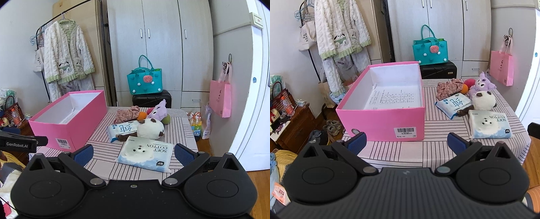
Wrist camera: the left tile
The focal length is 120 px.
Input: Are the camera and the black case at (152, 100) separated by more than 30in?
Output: Yes
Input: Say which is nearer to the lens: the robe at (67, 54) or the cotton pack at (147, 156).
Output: cotton pack
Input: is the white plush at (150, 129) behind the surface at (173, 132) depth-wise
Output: No
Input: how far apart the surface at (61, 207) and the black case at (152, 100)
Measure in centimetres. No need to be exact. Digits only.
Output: 110
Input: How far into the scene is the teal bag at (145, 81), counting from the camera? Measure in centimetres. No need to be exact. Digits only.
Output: 105
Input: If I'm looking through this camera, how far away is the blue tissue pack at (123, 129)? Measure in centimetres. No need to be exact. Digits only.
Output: 44
